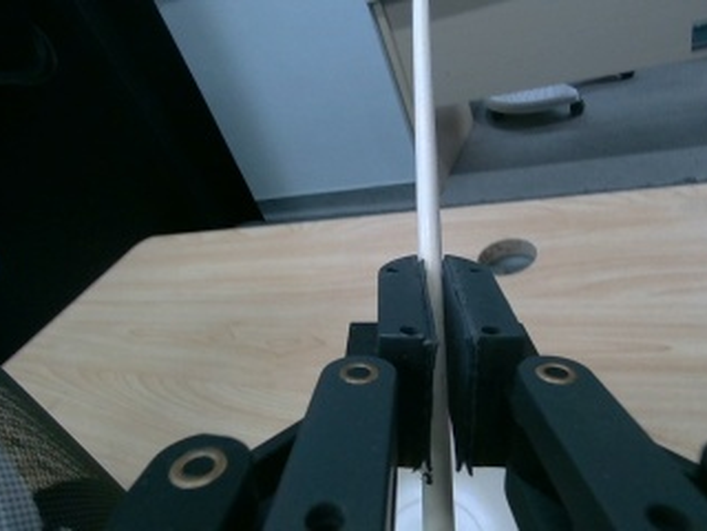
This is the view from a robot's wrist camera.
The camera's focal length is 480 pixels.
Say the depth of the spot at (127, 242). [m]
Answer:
1.696
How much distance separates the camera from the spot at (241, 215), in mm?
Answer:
1843
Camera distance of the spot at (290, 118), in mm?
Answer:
1754
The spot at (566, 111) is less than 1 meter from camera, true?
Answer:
no
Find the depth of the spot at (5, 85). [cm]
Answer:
138.1
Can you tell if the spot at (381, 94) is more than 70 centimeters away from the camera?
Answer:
yes
